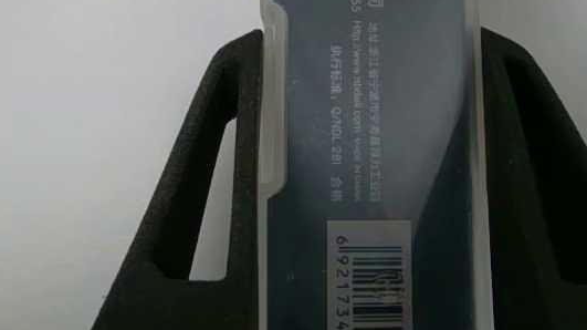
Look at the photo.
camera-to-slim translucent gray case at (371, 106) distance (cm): 12
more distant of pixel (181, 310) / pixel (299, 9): pixel (299, 9)
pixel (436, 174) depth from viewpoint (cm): 12
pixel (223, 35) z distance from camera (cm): 19
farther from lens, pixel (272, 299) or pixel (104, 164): pixel (104, 164)
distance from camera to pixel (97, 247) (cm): 18
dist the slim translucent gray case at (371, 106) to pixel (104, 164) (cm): 9
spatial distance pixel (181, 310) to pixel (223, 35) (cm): 12
